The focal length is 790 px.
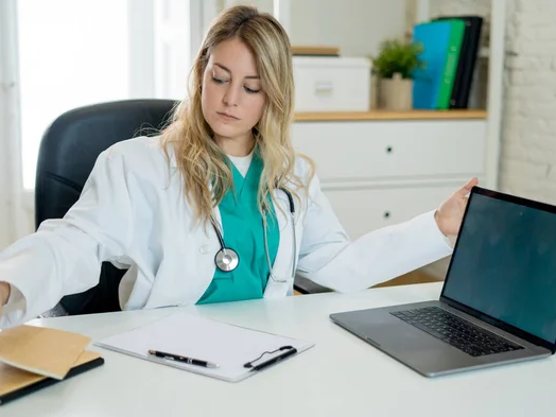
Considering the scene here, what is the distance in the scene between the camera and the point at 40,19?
299 centimetres

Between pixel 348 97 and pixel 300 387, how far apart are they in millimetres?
1980

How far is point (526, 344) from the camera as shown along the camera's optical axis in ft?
3.92

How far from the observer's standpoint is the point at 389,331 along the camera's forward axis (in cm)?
125

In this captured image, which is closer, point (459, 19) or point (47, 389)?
point (47, 389)

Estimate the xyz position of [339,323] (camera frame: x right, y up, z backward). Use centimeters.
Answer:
(10, -19, -130)

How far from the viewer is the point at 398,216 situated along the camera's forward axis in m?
2.91

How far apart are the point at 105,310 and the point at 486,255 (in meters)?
0.83

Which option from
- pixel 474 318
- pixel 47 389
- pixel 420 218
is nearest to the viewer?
pixel 47 389

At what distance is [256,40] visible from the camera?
1.50 meters

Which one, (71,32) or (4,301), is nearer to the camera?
(4,301)

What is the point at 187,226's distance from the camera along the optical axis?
149cm

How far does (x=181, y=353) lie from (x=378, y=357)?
0.29 metres

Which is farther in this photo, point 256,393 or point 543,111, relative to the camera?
point 543,111

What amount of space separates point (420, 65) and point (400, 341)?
6.61 feet

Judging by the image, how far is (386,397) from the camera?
1.01 m

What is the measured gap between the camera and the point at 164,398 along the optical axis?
100 cm

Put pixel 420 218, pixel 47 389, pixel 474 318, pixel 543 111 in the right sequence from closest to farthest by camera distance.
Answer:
pixel 47 389 < pixel 474 318 < pixel 420 218 < pixel 543 111

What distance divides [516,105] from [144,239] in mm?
1885

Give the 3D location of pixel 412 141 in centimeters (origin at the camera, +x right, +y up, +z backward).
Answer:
(49, 24, -287)

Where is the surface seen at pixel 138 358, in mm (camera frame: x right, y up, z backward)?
(-200, -214, -1132)

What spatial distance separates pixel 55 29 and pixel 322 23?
1.05 metres

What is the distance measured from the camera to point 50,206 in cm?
165
